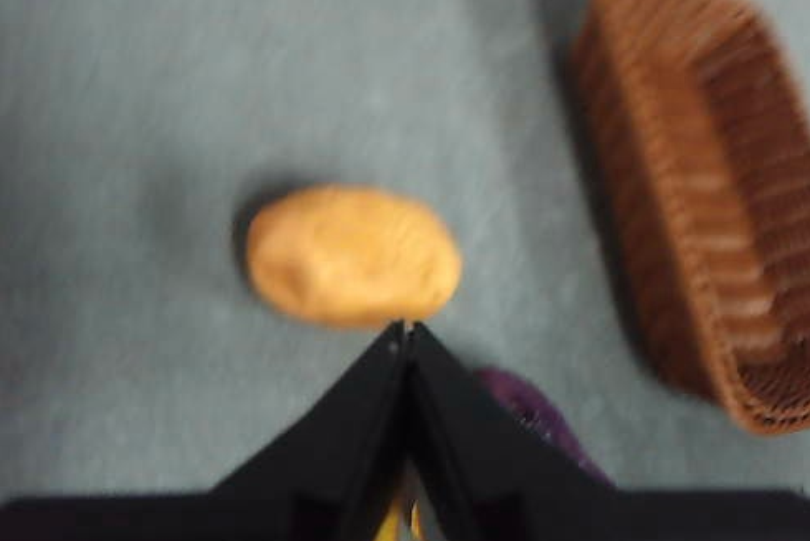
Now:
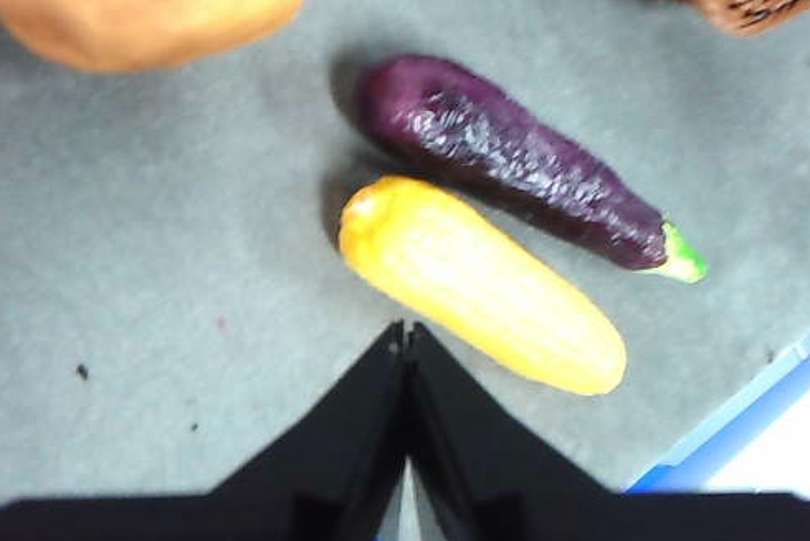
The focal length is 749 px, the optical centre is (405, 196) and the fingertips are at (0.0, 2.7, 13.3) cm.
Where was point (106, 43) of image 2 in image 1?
[321, 295]
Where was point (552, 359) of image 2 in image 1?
out of view
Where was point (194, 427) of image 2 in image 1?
out of view
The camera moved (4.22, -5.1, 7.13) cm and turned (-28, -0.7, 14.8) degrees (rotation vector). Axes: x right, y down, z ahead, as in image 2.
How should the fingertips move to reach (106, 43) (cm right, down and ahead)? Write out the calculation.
In image 1: (321, 295)
Lens distortion: small
Without the rotation = (321, 295) rotated by (28, 0.7, -14.8) degrees = (306, -60)
Disparity in x = 306 - 106 = 200 px
Pixels from centre = 306 - 405 = -99 px
Depth = (focal length * move right - pixels from centre * move ahead) / disparity = (749 * 4.22 - (-99) * 7.13) / 200 = (3160.78 - (-705.87)) / 200 = 3866.65 / 200 = 19.3 cm
Right of the camera = (x - centre x) * depth / focal length = (106 - 405) * 19.3 / 749 = -7.7 cm
Down from the camera = (y - centre y) * depth / focal length = (43 - 196) * 19.3 / 749 = -3.9 cm
From the fingertips = (right, down, depth) - fingertips = (-7.7, -3.9, 19.3) - (0.0, 2.7, 13.3) = (-7.7, -6.6, 6.0) cm
Between the fingers? no
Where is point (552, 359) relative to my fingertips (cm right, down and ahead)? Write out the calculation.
In image 1: out of view, so can't triangulate
Depth by eye ~ 27.0 cm
Right of the camera = (x - centre x) * depth / focal length = (552 - 405) * 27.0 / 749 = 5.3 cm
Down from the camera = (y - centre y) * depth / focal length = (359 - 196) * 27.0 / 749 = 5.9 cm
From the fingertips = (right, down, depth) - fingertips = (5.3, 5.9, 27.0) - (0.0, 2.7, 13.3) = (5.3, 3.2, 13.7) cm
Between the fingers? no
